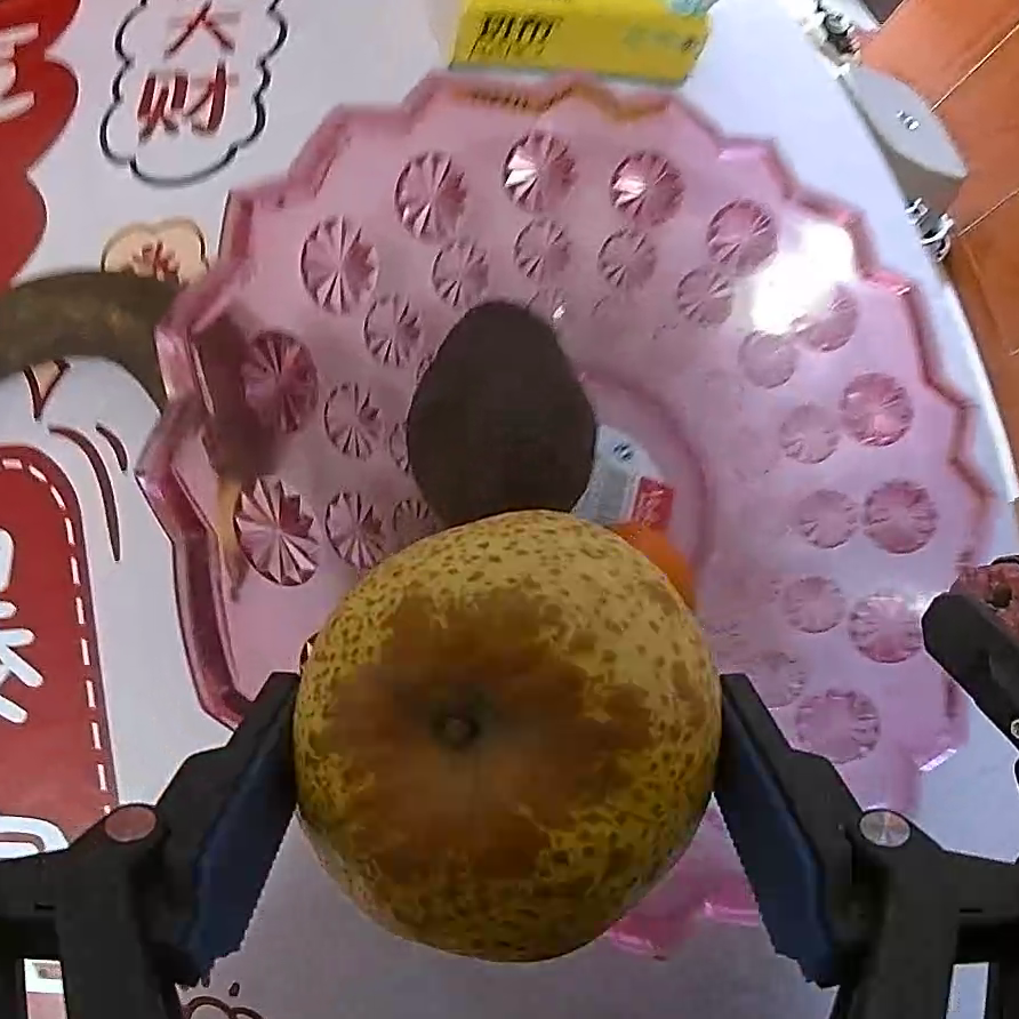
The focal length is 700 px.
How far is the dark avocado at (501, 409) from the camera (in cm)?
20.1
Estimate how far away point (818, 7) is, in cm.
166.8
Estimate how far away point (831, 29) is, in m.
1.636
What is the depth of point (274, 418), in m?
0.184
